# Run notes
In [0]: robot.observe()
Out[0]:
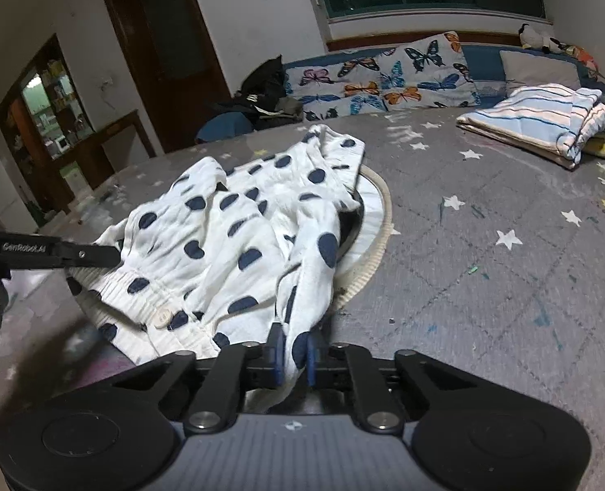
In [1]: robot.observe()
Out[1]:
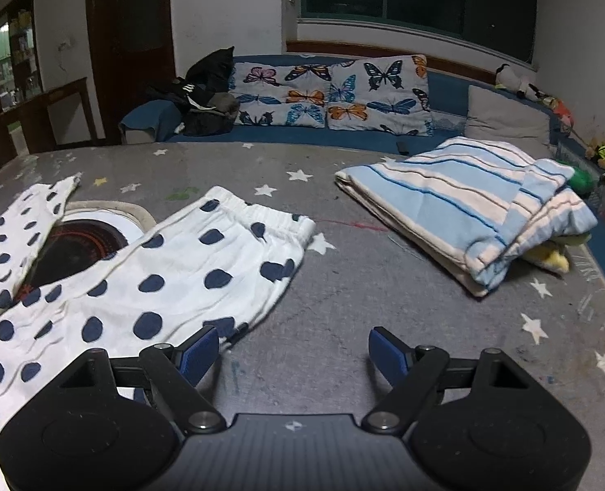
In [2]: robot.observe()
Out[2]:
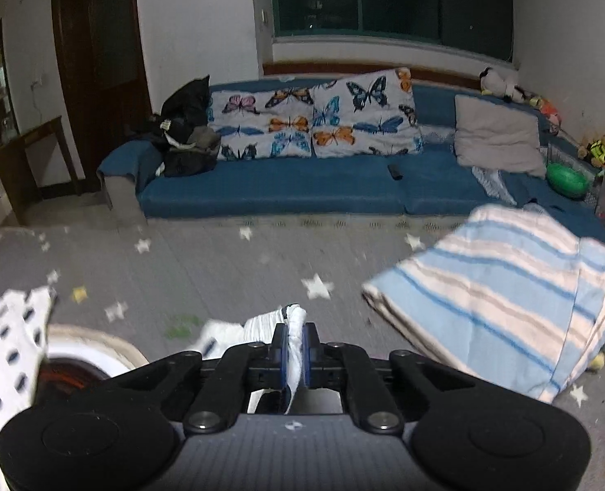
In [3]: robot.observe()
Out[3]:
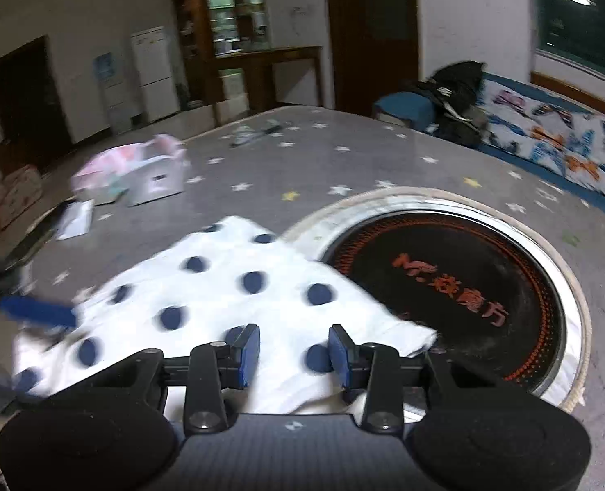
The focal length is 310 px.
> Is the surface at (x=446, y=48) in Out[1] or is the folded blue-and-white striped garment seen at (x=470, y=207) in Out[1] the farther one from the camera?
The surface at (x=446, y=48) in Out[1]
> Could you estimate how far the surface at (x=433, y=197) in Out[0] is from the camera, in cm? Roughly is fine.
28 centimeters
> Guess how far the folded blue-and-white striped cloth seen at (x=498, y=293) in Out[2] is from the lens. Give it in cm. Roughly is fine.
21 centimeters
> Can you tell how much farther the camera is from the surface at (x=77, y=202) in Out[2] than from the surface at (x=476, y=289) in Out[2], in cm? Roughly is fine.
187 centimeters
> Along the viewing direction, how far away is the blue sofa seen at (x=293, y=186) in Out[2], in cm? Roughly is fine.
122 centimeters
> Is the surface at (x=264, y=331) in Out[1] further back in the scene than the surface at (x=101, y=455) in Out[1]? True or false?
True
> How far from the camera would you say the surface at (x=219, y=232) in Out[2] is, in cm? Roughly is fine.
37 centimeters
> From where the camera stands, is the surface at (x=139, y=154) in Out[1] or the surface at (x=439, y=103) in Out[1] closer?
The surface at (x=139, y=154) in Out[1]
